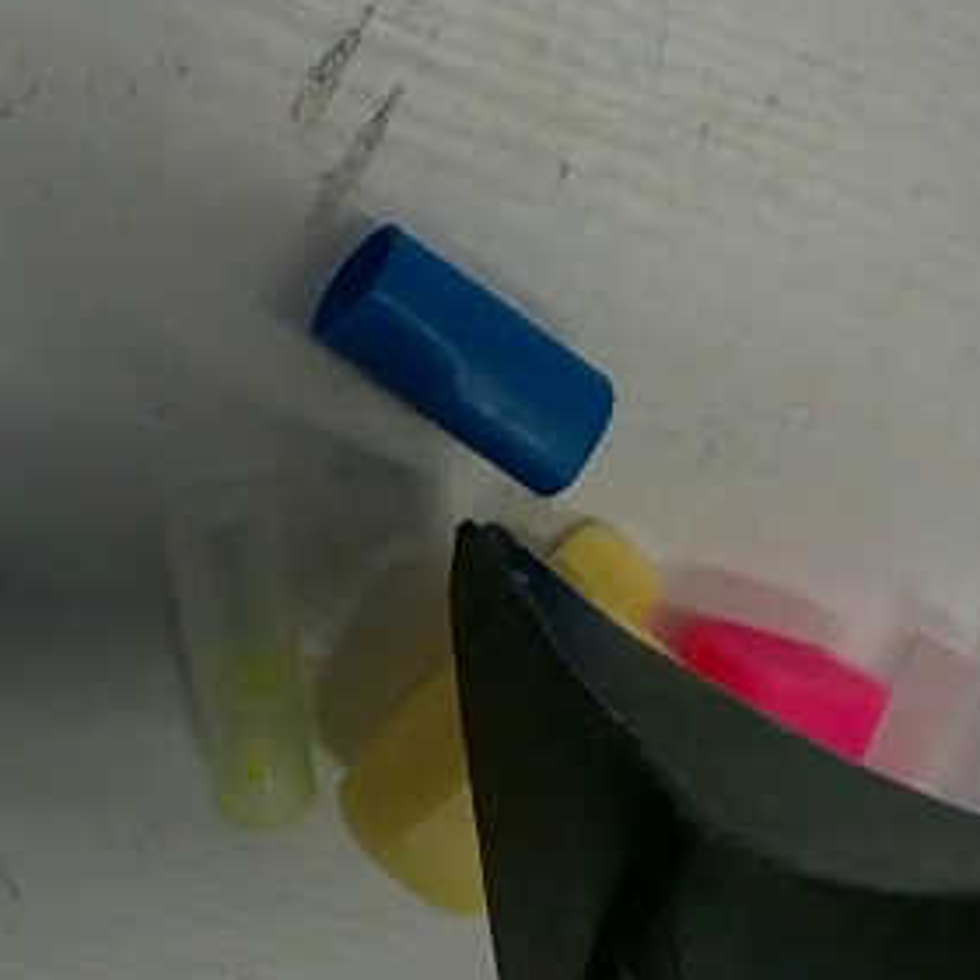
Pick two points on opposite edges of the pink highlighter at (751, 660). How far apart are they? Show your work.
Physical size: about 2.5 cm
Opposite edges: (676, 623), (876, 723)
Apparent size = sqrt((876 - 676)^2 + (723 - 623)^2) = 224 px
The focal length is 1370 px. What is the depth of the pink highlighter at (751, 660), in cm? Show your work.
Depth = focal length * physical size / apparent size = 1370 * 2.5 / 224 = 15.3 cm
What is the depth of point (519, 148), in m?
0.149
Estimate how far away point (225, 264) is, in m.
0.148
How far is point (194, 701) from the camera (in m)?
0.159
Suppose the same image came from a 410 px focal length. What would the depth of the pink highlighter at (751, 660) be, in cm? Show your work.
Depth = focal length * physical size / apparent size = 410 * 2.5 / 224 = 4.6 cm
